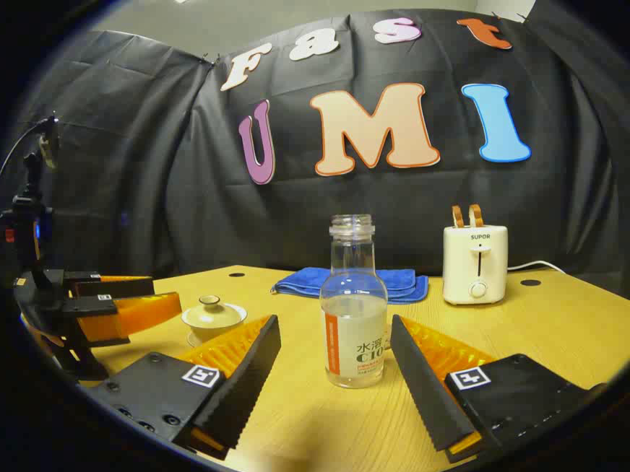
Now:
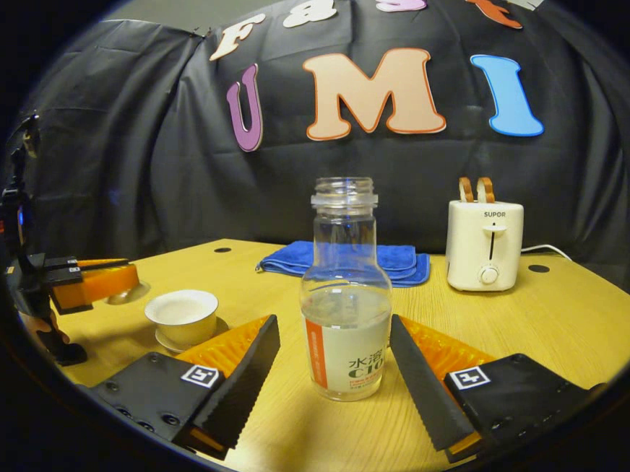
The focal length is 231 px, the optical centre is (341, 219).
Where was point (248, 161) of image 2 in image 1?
[261, 193]
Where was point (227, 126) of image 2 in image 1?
[240, 158]
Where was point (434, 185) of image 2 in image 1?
[431, 213]
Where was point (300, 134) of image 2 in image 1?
[309, 169]
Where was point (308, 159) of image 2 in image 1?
[316, 193]
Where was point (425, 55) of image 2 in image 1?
[420, 89]
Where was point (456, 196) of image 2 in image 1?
[450, 223]
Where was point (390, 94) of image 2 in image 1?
[389, 130]
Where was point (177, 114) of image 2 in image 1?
[191, 143]
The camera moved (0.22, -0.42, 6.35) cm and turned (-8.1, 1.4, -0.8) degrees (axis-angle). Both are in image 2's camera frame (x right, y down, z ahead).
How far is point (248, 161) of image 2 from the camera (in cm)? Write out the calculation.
Match in image 1: (261, 193)
Lens distortion: too large to triangulate
Estimated depth: about 72.0 cm
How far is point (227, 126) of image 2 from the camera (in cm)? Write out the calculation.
Match in image 1: (240, 158)
Lens distortion: too large to triangulate
Estimated depth: about 72.6 cm
